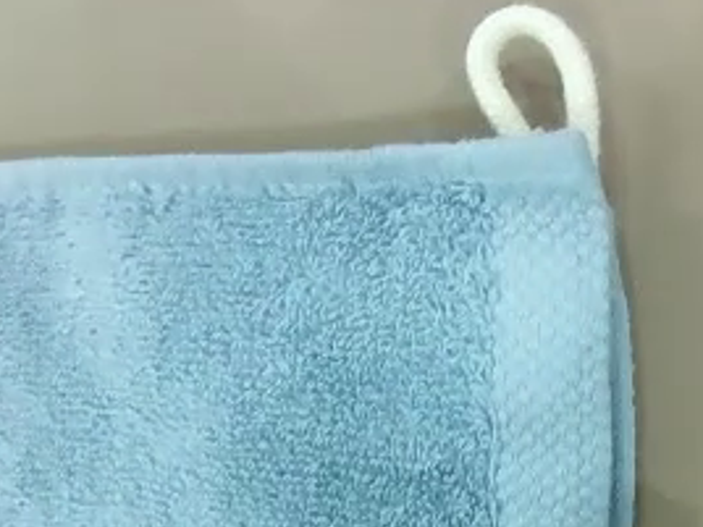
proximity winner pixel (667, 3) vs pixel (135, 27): pixel (667, 3)
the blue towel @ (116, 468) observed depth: 169 mm
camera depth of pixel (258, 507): 159 mm
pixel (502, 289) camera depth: 145 mm
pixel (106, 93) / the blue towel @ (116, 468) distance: 70 mm
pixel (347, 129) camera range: 161 mm
